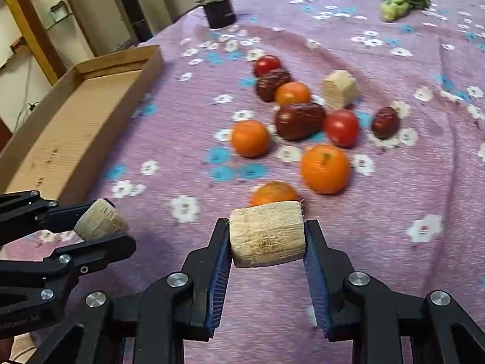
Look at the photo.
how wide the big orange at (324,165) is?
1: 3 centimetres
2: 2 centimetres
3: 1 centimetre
1: 3 centimetres
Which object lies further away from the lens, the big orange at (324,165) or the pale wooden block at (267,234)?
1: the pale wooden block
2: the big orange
2: the big orange
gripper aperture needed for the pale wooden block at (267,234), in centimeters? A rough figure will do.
3 centimetres.
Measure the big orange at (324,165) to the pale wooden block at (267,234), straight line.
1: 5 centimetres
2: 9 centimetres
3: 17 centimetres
2: 9 centimetres
